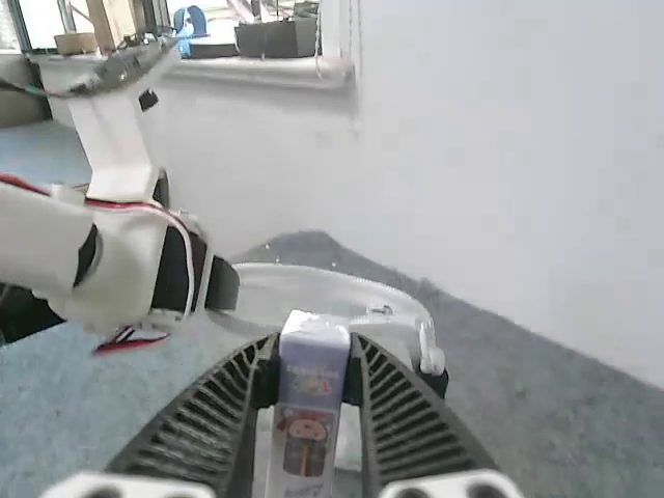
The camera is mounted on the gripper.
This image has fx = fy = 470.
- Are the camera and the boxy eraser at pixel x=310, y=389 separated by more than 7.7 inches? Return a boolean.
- False
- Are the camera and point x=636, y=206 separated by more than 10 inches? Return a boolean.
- True
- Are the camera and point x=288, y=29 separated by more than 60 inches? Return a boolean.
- False
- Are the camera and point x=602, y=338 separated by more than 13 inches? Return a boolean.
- True
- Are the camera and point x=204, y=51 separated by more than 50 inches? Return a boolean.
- False
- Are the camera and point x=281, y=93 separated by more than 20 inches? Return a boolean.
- True
